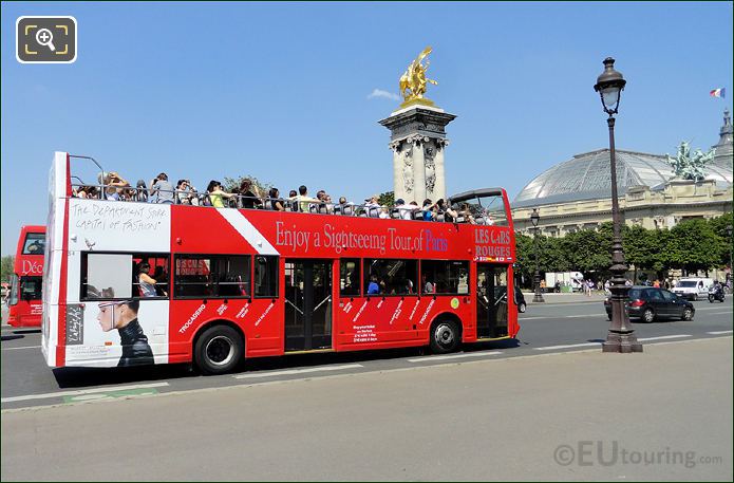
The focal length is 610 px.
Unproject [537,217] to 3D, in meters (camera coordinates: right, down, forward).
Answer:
(12.00, -1.71, 42.78)

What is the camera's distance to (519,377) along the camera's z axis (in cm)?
1033

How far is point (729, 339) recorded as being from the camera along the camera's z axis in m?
6.14

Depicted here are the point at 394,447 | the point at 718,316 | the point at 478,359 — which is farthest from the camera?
the point at 718,316

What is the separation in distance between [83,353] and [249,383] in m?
2.87

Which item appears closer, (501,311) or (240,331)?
(240,331)

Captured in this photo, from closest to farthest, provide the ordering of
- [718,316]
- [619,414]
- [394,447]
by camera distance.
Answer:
[394,447], [619,414], [718,316]

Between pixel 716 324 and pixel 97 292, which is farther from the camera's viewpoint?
pixel 716 324

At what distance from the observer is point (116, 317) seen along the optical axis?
1074 cm

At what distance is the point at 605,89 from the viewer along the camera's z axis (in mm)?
14469

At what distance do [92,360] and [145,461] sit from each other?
210 inches

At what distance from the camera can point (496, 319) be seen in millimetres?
15586

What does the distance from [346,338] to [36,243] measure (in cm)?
1578

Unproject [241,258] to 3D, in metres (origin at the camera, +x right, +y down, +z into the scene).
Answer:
(-2.50, 0.34, 12.04)

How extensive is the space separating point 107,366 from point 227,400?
311 cm

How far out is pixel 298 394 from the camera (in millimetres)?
9172

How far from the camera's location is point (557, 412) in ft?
25.0

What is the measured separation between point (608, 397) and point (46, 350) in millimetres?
9150

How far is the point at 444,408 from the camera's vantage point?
8.03m

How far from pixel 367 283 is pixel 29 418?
7345 millimetres

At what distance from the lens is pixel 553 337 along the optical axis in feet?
60.6

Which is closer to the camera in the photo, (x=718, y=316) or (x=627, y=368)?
(x=627, y=368)

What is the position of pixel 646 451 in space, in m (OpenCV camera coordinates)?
(2.74, 2.05, 5.93)
